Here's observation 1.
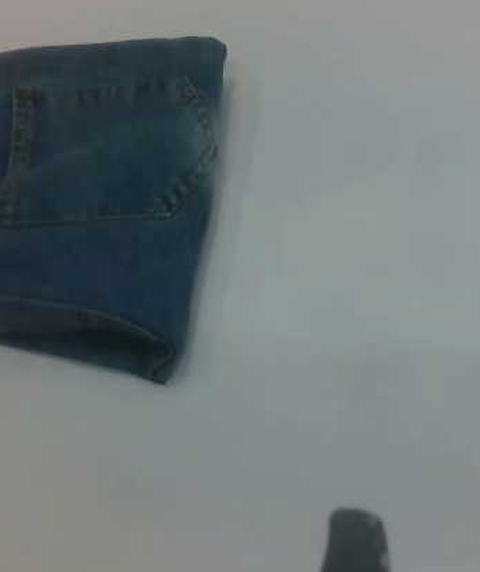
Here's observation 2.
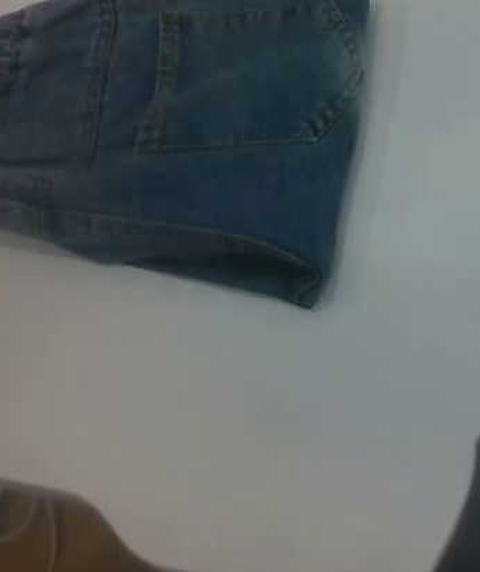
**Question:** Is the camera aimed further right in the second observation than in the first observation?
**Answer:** no

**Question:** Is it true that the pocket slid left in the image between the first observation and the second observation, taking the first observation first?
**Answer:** no

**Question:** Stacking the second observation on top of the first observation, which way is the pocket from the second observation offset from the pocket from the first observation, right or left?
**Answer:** right

